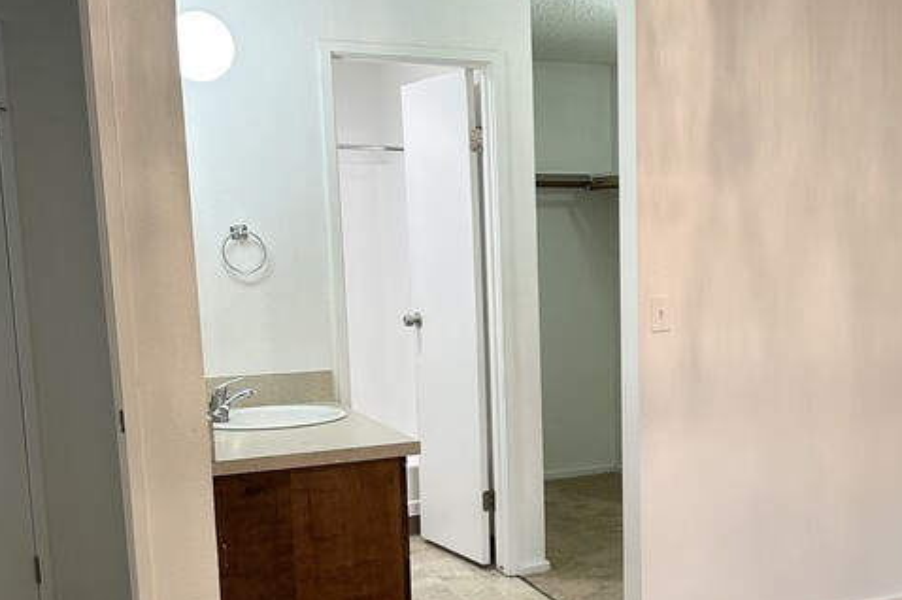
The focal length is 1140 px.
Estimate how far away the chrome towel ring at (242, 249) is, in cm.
394.9
